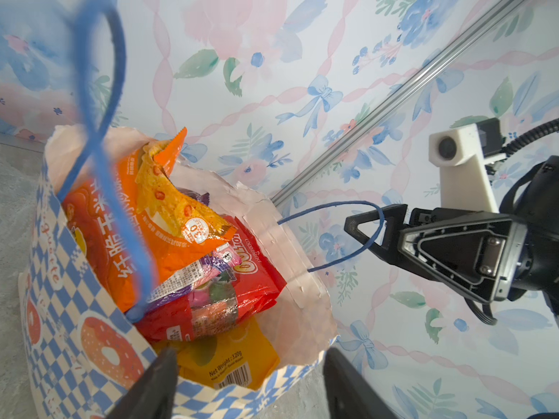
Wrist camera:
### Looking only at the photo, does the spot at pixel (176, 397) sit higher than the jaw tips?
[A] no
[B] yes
[A] no

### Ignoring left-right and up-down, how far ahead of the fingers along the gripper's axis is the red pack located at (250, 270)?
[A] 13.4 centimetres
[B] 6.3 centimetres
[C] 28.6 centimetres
[A] 13.4 centimetres

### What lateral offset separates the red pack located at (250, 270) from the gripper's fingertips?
0.4 centimetres to the left.

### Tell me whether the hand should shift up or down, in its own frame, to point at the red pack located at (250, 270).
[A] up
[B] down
[B] down

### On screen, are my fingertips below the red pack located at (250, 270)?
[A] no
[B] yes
[B] yes

